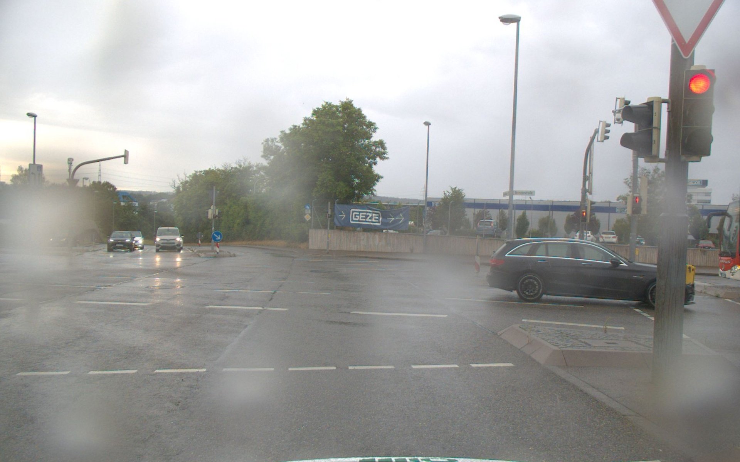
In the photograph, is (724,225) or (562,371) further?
(724,225)

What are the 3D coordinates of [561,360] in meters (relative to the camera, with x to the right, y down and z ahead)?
(2.19, 1.50, 7.36)

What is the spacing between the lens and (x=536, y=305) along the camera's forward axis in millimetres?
13449

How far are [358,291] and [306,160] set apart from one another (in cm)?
3667

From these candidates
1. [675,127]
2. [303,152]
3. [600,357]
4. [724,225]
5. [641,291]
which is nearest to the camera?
[675,127]

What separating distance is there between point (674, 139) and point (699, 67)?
2.33 ft

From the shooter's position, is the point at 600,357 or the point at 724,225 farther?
the point at 724,225

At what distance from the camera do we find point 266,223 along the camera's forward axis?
2742 inches

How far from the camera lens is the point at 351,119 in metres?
49.3

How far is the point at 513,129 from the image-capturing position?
20.0 m

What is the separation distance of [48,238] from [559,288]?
57615 mm

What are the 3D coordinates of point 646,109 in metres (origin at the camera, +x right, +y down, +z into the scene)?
(2.75, -1.14, 6.33)

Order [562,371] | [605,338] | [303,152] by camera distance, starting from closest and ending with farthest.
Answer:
1. [562,371]
2. [605,338]
3. [303,152]

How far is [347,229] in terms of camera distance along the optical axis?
162ft

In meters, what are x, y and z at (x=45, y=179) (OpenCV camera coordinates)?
(-20.35, -2.81, 38.27)

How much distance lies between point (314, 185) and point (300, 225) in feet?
11.2

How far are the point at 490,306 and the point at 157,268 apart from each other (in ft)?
53.5

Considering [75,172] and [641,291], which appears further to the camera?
[75,172]

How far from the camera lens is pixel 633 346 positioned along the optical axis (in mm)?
7859

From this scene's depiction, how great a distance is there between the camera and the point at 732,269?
2082 cm

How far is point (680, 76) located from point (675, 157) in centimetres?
78

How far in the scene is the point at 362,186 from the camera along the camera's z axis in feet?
162

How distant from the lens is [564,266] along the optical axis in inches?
566
